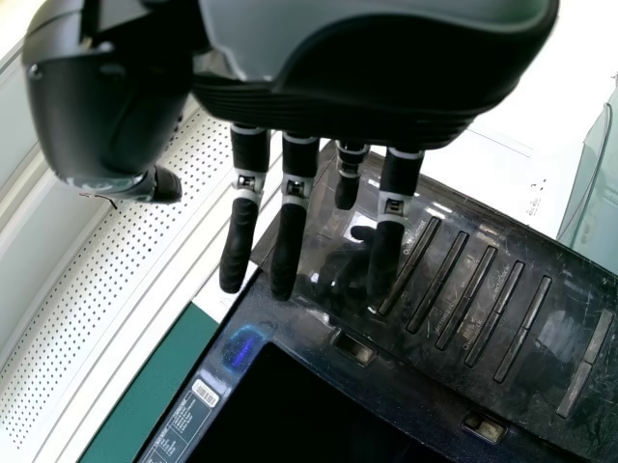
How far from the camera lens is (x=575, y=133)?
0.564 m

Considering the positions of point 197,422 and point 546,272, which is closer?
point 546,272

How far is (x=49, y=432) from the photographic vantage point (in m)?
0.530

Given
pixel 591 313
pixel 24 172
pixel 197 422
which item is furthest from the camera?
pixel 24 172

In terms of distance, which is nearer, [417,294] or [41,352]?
[417,294]

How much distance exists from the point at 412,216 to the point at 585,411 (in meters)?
0.145

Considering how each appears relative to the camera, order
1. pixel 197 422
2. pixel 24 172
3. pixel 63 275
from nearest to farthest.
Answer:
pixel 197 422
pixel 24 172
pixel 63 275

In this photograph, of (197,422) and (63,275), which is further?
(63,275)

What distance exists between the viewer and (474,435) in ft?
0.544

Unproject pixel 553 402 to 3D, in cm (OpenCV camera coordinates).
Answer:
(11.6, 9.8, 13.6)

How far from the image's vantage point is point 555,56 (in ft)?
2.007

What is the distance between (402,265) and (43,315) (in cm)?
86.8

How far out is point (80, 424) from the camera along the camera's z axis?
53.3cm

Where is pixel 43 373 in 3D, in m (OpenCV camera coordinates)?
(-0.640, 0.380, 0.590)

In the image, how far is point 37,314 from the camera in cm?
64.8

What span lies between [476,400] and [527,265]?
7.4 centimetres

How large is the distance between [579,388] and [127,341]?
705 millimetres

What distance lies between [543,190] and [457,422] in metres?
0.532

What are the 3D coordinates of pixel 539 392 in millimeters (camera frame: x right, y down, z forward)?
(108, 92, 141)

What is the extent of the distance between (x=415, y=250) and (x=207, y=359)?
15.0 centimetres

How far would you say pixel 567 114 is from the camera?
0.578 metres

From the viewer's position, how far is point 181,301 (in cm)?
61.5

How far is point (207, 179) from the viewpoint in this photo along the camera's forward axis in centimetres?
71.4
